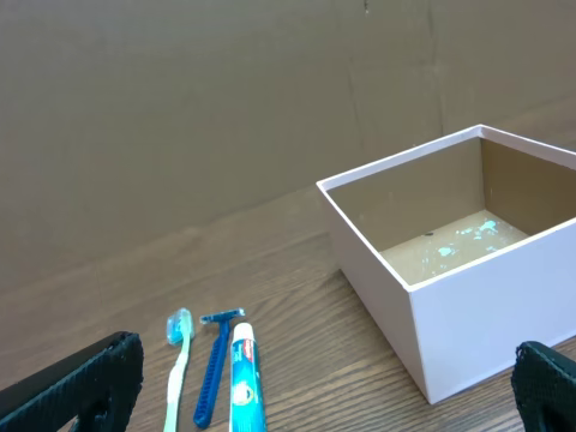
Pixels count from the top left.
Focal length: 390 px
Prompt: find the forward offset of the toothpaste tube at pixel column 246, row 408 from the fingertips along the approach axis
Measure in inches.
Response: 4.5 inches

Prompt: The toothpaste tube at pixel column 246, row 408: left or right of the hand?
Response: left

Prompt: in gripper frame, up/down to the toothpaste tube at pixel column 246, row 408, in inches?
Response: down by 6.7 inches

